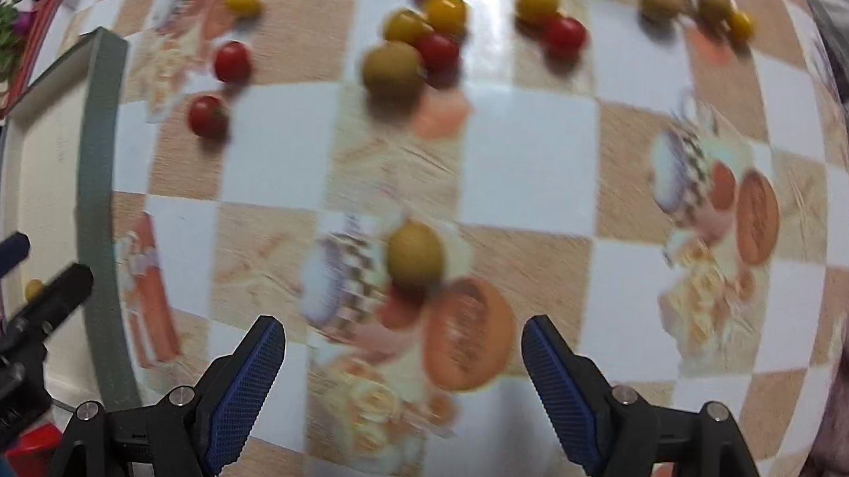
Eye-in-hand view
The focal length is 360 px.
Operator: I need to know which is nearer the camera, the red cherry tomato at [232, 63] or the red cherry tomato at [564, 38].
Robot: The red cherry tomato at [564, 38].
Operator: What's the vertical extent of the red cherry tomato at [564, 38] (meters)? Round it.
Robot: 0.02 meters.
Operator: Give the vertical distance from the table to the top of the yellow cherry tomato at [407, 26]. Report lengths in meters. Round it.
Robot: 0.02 meters.
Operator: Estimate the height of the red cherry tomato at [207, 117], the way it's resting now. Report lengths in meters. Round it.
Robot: 0.02 meters.
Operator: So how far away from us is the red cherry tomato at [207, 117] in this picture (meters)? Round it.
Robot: 0.17 meters.
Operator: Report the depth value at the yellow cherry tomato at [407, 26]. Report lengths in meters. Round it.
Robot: 0.15 meters.
